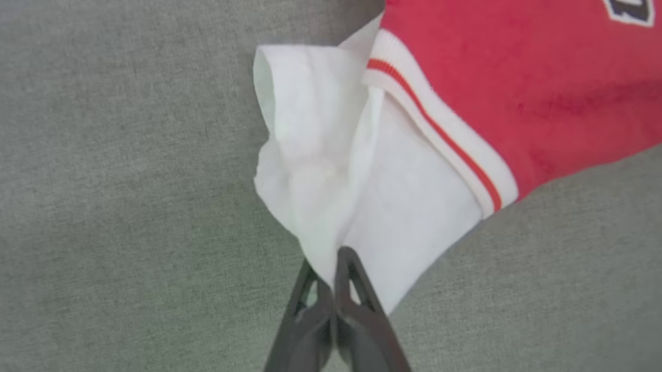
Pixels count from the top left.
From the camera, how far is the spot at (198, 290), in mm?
157 mm or so.
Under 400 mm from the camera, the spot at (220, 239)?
yep
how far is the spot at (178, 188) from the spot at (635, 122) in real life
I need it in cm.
About 21.7 cm apart.
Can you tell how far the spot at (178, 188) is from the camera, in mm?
Maybe 157 mm.
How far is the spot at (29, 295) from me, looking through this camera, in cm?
Looks like 15.1 cm.
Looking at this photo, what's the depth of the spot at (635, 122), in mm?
Maybe 166 mm.
